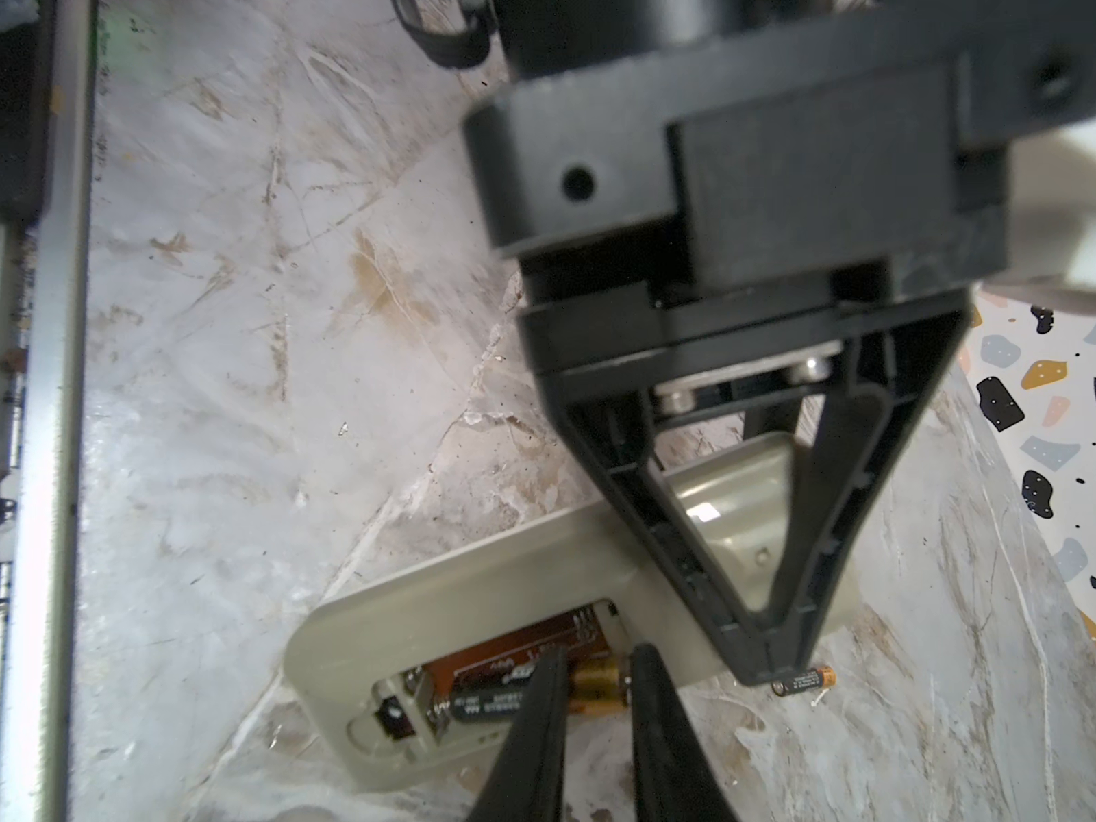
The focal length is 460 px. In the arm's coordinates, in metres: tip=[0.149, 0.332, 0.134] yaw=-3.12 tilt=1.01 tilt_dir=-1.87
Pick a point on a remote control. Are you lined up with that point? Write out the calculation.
Remote control: at (487, 592)
Spot straight below the gripper: (579, 669)
Offset right in the image ≈ -0.022 m
Offset up in the image ≈ 0.014 m
Image right, in the arm's axes = (cos(yaw), sin(yaw)) = (cos(-3.12), sin(-3.12)) = (-1.000, -0.022)
Image up, in the arm's axes = (-sin(yaw), cos(yaw)) = (0.022, -1.000)
Move = offset right × image right + offset up × image up = -0.022 × (-1.000, -0.022) + 0.014 × (0.022, -1.000) = (0.022, -0.014) m
Target = tip + move = (0.149, 0.332) + (0.022, -0.014) = (0.171, 0.318) m
Distance to move = √(0.022² + (-0.014)²) = 0.026 m
Lined up (within 0.02 m)? 0.026 ≥ 0.02, so no
